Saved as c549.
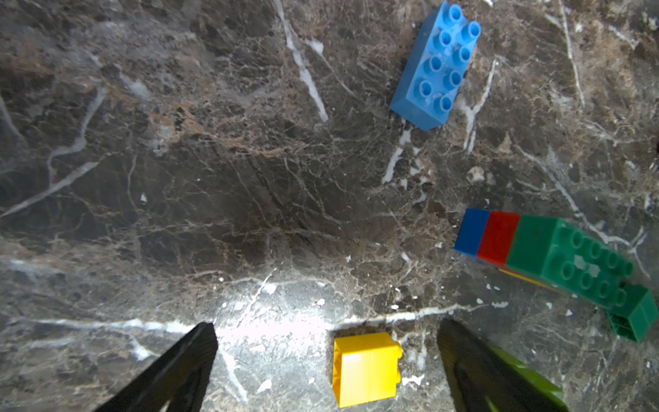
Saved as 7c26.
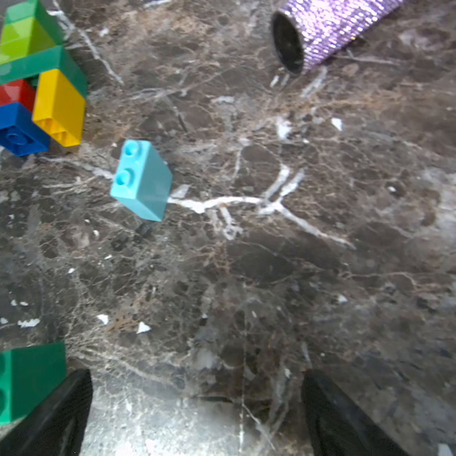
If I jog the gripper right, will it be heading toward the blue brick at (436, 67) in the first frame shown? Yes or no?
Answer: yes
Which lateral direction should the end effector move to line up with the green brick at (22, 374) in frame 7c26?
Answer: left
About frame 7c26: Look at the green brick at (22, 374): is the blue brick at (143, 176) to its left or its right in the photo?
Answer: right
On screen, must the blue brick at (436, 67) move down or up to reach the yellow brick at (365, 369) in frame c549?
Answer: down
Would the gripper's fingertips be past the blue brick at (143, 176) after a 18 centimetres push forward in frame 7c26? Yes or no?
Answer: yes
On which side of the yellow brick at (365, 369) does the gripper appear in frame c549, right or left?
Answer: left
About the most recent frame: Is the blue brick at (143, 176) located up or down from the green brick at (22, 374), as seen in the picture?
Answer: up
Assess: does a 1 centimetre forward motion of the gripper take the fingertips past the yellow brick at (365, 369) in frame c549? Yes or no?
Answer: no
